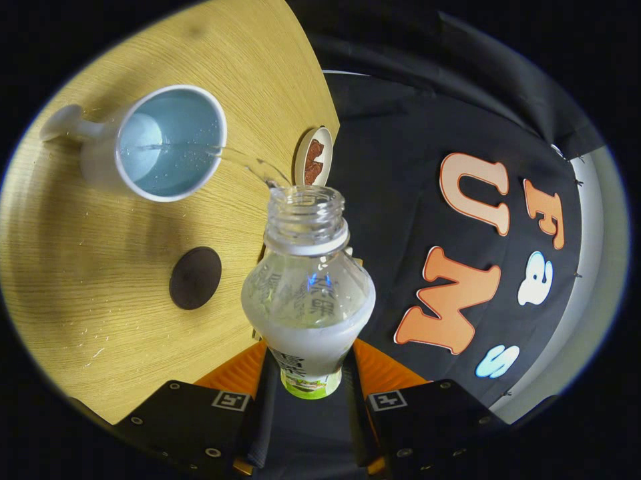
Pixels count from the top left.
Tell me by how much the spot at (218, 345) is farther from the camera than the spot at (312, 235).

Approx. 31.6 centimetres

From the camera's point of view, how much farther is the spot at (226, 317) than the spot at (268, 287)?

Approx. 32.1 centimetres

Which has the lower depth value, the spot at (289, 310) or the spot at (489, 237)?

The spot at (289, 310)

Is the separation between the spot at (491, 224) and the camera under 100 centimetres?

Yes

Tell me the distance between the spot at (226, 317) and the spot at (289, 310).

Approx. 40.6 centimetres

